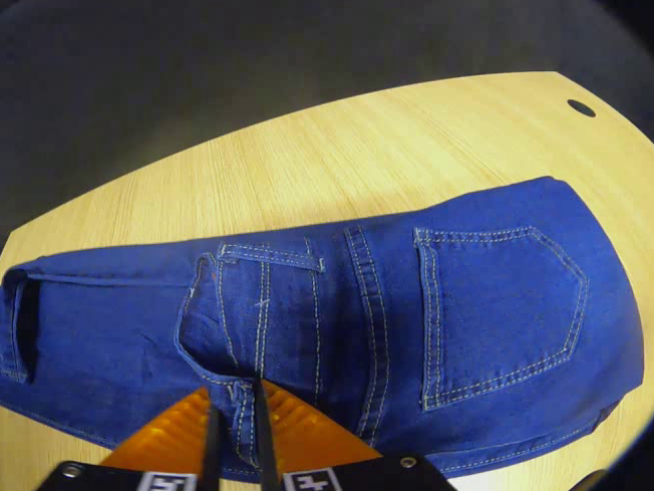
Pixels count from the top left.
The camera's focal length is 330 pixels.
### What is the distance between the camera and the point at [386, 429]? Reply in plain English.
14.0 cm or so.

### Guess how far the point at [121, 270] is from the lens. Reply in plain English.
23.6 cm or so.

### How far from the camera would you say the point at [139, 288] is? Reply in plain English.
Roughly 23.1 cm.

